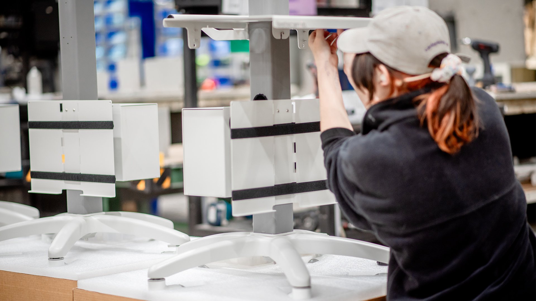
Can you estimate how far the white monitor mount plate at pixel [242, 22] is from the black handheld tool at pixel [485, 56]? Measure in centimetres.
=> 273.9
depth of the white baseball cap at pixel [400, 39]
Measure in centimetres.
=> 176.6
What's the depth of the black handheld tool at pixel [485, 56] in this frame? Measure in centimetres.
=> 455.1
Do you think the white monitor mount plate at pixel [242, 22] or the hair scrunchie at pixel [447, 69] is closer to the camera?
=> hair scrunchie
